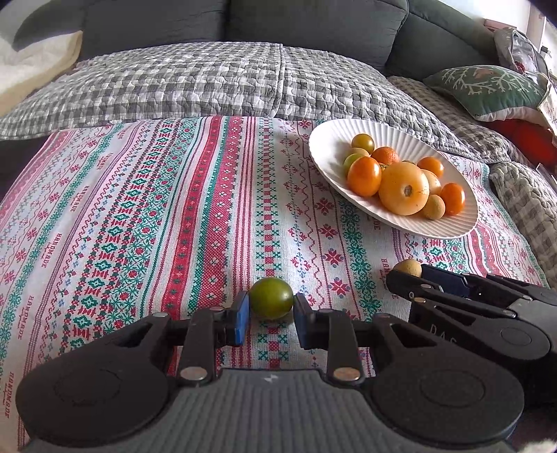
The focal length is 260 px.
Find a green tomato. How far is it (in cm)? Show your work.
Pixel: (272, 298)
Endpoints: (268, 277), (274, 320)
Apparent span = sqrt((274 - 268)^2 + (320 - 277)^2) = 43 px
Physical span ≈ 2.6 cm
Distance from the camera = focal length * physical span / apparent span = 260 * 2.6 / 43 = 15.7 cm
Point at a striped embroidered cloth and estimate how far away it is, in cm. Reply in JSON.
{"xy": [139, 227], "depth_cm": 20.6}
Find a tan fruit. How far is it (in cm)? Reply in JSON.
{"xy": [406, 267], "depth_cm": 18.7}
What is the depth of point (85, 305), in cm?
15.4
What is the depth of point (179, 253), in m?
0.197
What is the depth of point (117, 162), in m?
0.265
